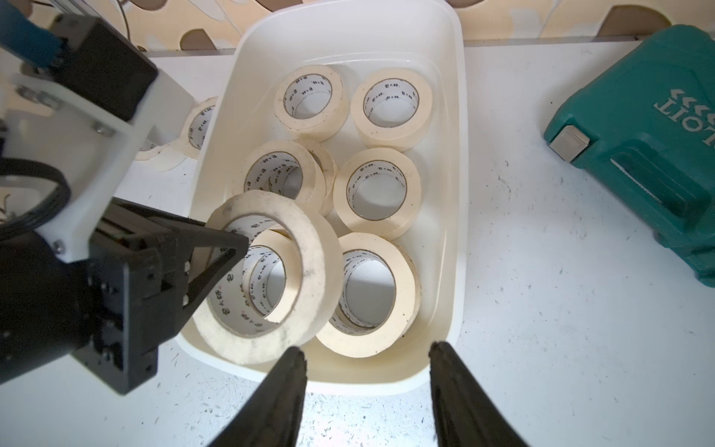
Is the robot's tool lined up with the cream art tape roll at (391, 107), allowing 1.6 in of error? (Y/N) N
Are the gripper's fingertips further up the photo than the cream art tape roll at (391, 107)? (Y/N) N.
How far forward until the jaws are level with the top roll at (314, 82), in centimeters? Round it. 41 cm or so.
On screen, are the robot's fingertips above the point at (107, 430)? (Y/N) Y.
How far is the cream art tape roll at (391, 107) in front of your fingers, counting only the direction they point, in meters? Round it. I'd say 0.37 m.
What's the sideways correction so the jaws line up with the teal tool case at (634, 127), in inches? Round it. 12 in to the right, more or less.
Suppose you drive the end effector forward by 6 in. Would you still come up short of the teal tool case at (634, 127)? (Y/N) Y
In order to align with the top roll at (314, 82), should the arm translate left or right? I'm going with left.
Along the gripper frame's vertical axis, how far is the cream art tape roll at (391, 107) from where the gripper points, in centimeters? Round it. Shift 6 cm up.
